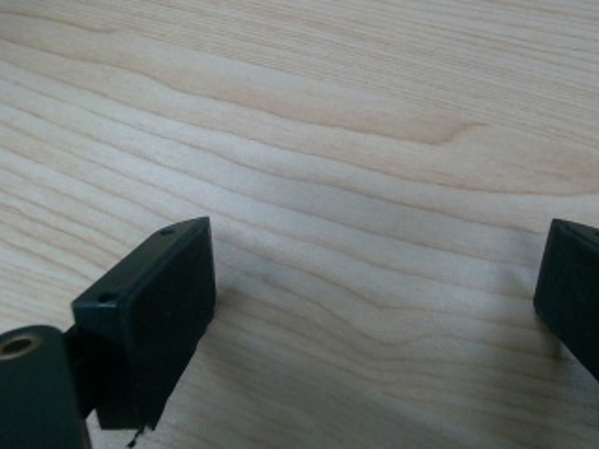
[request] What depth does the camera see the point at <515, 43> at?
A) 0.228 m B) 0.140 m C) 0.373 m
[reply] B) 0.140 m
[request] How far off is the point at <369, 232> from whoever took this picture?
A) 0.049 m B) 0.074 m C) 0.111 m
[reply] C) 0.111 m
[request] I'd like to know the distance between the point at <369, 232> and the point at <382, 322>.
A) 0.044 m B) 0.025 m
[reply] B) 0.025 m
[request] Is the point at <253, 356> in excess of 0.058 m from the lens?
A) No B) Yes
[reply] B) Yes
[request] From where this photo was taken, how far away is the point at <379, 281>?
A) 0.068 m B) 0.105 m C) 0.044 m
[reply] B) 0.105 m
